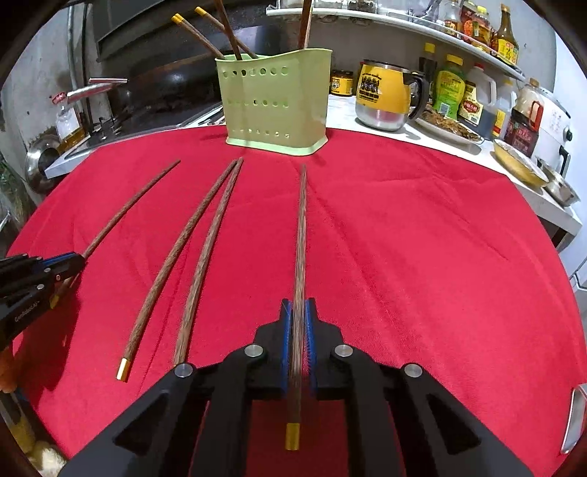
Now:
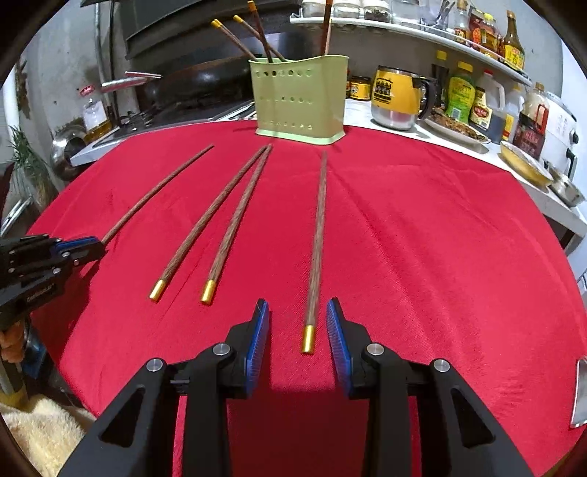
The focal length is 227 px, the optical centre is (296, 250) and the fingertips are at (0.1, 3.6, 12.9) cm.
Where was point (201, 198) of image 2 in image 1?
[167, 229]
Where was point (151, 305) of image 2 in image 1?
[122, 380]
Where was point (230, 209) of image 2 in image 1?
[199, 240]
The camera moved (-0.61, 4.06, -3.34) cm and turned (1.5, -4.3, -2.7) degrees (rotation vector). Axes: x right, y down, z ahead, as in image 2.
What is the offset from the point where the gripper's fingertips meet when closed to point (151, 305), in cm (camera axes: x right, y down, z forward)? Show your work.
In image 1: (122, 380)
Lens distortion: too large to triangulate
Estimated depth: about 13.4 cm
Right of the camera: about -10.3 cm
Down from the camera: about 3.9 cm
From the fingertips = (right, down, depth) - fingertips = (-10.3, 3.9, 13.4) - (0.1, 3.6, 12.9) = (-10.4, 0.3, 0.5) cm
Would closing now pinch that exact spot? no
